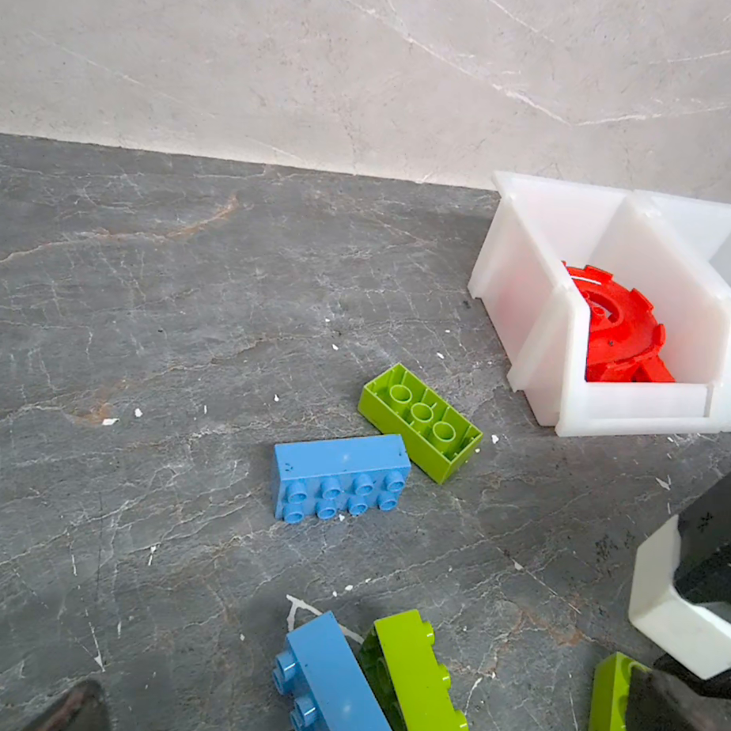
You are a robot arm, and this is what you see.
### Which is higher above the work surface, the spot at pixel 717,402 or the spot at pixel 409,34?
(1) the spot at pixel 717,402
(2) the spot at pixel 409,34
2

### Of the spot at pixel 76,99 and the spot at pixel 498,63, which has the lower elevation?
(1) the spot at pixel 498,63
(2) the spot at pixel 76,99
2

